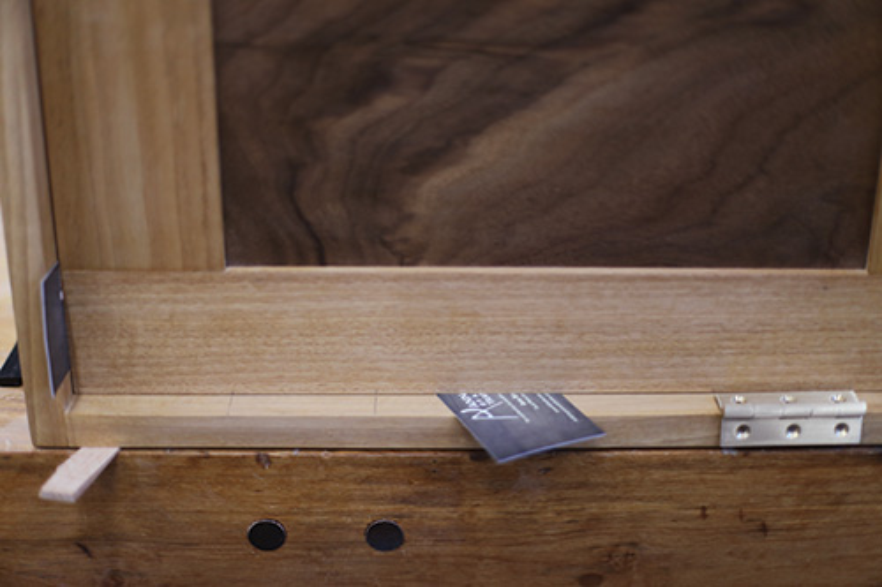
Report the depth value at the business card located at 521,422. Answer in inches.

roughly 25.3 in

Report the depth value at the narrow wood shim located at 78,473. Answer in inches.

roughly 24.6 in

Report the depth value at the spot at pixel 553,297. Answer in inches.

roughly 25.7 in

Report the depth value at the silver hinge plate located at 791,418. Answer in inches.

roughly 25.9 in

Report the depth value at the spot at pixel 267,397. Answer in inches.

roughly 26.2 in

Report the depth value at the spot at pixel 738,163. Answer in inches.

roughly 25.1 in

